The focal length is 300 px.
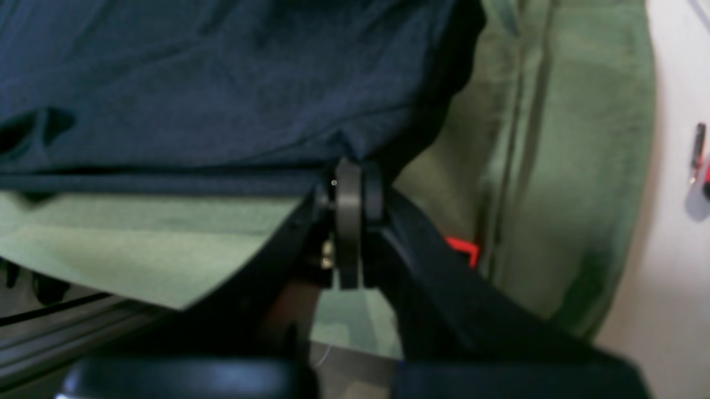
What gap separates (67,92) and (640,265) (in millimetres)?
333

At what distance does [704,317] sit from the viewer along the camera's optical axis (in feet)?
0.46

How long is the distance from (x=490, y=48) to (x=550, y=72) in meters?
0.03

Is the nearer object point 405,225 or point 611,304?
point 405,225

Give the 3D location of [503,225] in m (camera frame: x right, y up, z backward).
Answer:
(0.074, -0.013, -0.152)

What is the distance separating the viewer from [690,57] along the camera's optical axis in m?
0.13

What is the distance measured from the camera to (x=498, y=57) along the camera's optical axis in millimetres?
148

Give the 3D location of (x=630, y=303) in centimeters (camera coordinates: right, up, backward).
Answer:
(13.3, -5.0, -14.5)

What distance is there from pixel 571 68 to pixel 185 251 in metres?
0.23

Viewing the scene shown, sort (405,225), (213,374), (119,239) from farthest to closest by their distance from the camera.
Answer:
1. (119,239)
2. (405,225)
3. (213,374)

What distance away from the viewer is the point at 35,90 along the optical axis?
19.0 cm

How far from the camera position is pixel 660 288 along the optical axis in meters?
0.14

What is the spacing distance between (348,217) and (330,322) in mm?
104

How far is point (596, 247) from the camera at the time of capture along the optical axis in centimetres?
14.7

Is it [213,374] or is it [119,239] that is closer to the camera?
[213,374]

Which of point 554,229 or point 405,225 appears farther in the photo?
point 554,229

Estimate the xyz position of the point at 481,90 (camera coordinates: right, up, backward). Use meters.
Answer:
(0.062, 0.054, -0.149)

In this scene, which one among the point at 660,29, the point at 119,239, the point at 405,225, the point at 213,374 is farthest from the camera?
the point at 119,239

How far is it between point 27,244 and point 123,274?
8.1cm

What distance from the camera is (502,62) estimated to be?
147 mm

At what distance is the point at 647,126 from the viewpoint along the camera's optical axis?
0.458ft

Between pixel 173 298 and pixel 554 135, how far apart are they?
232 millimetres

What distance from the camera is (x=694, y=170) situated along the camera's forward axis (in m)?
0.14
